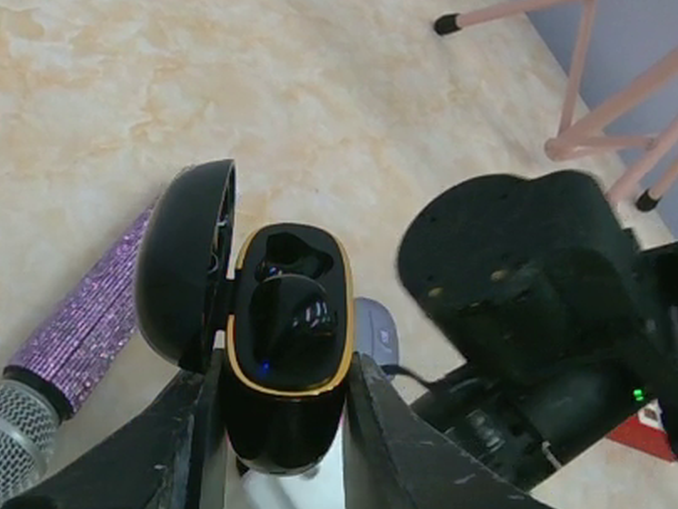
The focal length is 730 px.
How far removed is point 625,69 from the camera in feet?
2.956

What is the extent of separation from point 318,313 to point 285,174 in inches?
16.83

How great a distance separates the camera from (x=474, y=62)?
785 millimetres

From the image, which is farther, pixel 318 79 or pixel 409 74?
pixel 409 74

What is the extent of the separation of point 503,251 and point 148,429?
0.160m

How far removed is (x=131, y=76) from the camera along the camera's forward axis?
1.648ft

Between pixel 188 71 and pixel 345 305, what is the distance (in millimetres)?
449

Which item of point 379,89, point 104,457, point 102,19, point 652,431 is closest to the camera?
point 104,457

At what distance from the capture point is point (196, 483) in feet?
0.294

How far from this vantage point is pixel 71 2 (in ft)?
1.647

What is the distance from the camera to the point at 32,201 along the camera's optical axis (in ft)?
1.349

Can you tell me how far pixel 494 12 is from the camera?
2.390 feet

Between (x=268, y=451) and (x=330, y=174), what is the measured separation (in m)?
0.455

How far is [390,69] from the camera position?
68.9cm

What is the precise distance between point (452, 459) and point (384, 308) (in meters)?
0.403

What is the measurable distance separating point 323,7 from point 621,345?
512mm

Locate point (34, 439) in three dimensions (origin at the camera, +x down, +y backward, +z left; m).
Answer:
(0.081, -0.305, 0.134)

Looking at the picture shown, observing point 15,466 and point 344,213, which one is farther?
point 344,213

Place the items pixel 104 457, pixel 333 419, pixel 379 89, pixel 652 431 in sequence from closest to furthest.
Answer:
pixel 104 457 → pixel 333 419 → pixel 652 431 → pixel 379 89

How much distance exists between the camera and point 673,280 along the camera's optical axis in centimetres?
27.8

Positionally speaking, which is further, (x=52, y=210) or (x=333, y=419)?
(x=52, y=210)

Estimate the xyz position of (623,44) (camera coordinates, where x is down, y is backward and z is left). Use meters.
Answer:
(-0.249, -0.895, -0.336)

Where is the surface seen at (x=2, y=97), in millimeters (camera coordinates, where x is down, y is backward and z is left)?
(-97, -434, 208)
